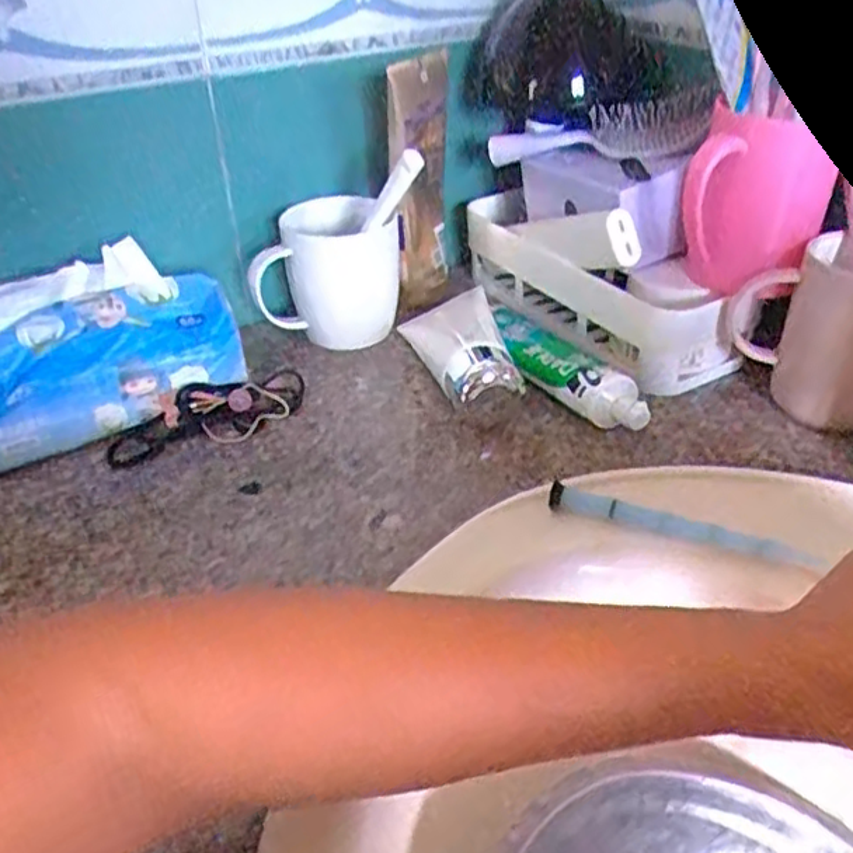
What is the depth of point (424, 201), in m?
0.63
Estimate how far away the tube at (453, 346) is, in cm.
59.3
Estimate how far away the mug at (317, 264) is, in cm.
63.8
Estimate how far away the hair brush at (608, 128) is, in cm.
59.5
